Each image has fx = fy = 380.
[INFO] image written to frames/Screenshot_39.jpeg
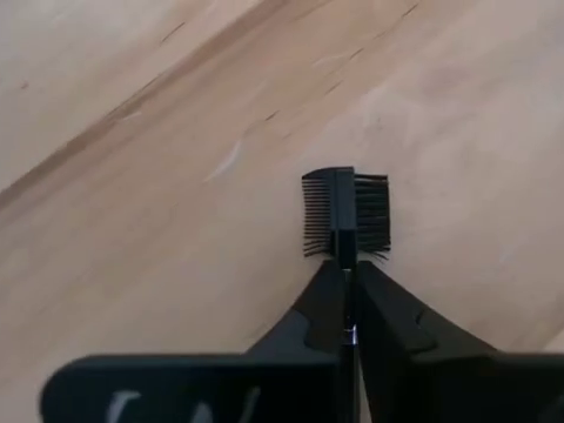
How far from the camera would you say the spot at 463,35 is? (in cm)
12 centimetres
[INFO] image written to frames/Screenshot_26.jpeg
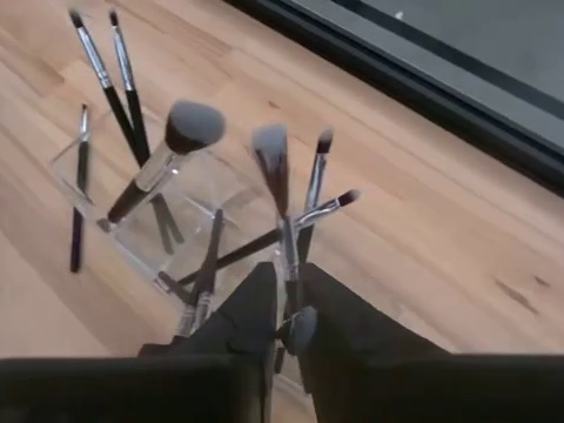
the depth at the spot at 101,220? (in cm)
27 centimetres
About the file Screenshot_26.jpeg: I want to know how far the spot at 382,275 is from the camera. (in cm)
26 centimetres
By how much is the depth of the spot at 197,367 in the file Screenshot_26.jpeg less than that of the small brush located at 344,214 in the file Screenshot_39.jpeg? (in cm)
7 centimetres
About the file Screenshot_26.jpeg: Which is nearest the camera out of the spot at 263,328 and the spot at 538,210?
the spot at 263,328
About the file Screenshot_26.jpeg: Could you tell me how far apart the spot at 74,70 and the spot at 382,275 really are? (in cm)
31 centimetres
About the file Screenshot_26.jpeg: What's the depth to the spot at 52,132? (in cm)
30 centimetres
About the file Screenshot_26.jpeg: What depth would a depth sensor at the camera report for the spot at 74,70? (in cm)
32 centimetres
